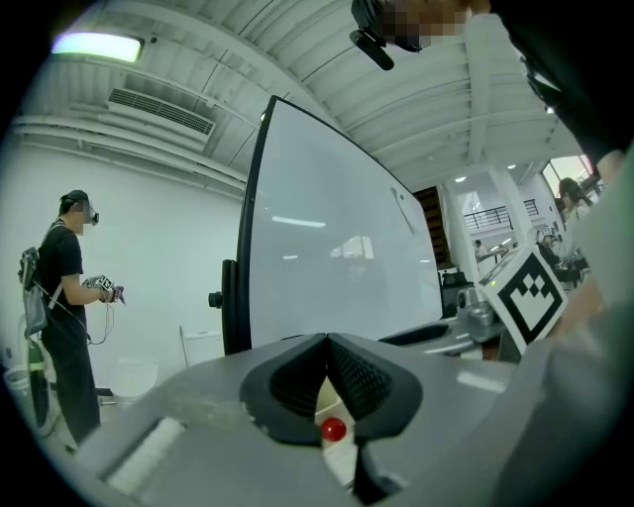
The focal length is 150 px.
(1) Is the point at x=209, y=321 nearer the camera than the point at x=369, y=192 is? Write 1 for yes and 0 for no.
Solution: 0
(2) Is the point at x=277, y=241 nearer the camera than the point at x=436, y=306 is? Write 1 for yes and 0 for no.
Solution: 1
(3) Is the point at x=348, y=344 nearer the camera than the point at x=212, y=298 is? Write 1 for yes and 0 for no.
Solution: 1
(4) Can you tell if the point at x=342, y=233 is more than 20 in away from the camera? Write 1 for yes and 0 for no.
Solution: 0
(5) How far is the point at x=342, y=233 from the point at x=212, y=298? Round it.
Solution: 12 in
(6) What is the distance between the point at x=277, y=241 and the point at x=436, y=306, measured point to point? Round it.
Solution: 41 in
